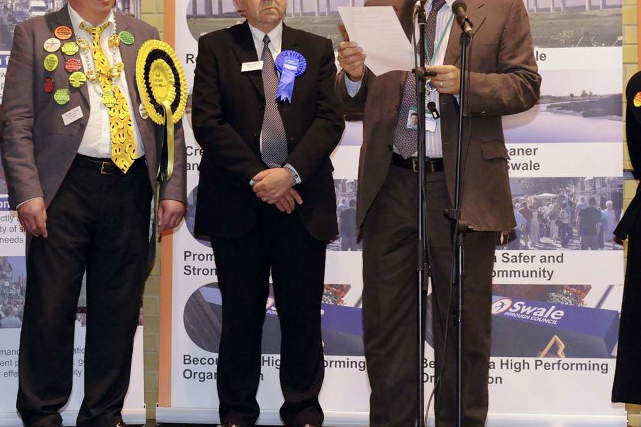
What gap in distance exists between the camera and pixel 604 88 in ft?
16.7

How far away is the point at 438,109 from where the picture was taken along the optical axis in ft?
12.7

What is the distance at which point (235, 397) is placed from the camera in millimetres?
4646

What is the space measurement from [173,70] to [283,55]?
1.57ft

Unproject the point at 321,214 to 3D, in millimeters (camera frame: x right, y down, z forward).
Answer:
(3, 4, 4532)

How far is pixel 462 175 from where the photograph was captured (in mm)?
3547

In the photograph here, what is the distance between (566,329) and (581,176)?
2.27 feet

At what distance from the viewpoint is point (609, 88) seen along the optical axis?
5.08 meters

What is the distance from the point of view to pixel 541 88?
16.8ft

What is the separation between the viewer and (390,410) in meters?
3.87

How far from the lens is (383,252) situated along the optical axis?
391 cm

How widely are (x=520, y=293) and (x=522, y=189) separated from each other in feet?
1.55

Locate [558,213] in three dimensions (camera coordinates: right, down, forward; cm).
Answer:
(107, 0, 511)

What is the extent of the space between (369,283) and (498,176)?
58cm

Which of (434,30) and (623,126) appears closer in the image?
(434,30)

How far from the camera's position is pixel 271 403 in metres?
5.14

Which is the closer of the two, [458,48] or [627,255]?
[458,48]

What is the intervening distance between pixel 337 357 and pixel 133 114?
4.93 ft

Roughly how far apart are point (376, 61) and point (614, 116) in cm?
186

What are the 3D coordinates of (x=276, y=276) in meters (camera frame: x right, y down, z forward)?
(-0.18, 0.26, 4.61)
